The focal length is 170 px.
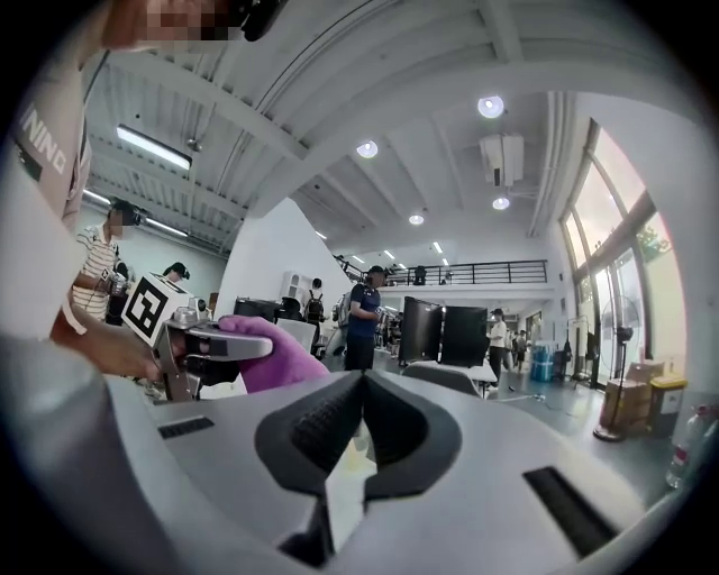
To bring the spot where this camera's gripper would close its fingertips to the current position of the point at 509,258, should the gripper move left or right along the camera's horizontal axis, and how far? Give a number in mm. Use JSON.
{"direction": "right", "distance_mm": 5022}

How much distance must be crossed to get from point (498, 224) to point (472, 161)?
95.48 inches

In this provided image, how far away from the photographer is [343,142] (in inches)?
46.32

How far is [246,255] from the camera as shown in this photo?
2.52m

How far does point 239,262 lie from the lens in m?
2.43

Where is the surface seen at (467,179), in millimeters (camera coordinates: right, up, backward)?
(3338, 3555, -4271)

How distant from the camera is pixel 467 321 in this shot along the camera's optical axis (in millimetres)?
1244

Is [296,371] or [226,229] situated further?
[226,229]

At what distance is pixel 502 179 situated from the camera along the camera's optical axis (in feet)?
10.84

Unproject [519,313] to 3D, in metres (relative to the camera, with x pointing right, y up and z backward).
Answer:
(4.940, -0.701, -4.176)

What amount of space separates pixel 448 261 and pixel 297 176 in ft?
19.61

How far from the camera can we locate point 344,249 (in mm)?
7527

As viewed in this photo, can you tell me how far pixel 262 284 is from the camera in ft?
10.21

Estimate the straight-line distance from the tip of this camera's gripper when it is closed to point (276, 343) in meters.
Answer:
0.14

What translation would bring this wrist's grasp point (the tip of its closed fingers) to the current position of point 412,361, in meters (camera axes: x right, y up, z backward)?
(0.377, -0.455, -1.056)

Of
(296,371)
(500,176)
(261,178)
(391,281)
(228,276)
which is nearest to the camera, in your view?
(296,371)

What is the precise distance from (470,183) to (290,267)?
596.8 centimetres

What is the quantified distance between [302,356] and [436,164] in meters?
6.12

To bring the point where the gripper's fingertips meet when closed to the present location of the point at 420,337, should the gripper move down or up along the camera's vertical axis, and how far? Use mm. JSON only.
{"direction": "down", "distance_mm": 298}

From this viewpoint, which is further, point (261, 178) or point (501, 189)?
point (501, 189)

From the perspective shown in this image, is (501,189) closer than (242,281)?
No

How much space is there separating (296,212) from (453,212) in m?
5.53

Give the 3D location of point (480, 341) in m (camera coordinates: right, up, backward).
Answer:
(0.939, -0.401, -1.163)

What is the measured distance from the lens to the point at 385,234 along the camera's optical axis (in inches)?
275.20

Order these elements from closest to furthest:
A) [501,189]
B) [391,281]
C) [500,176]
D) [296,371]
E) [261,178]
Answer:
[296,371], [261,178], [500,176], [501,189], [391,281]

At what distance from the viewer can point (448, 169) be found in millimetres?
4248

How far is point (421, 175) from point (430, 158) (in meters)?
0.72
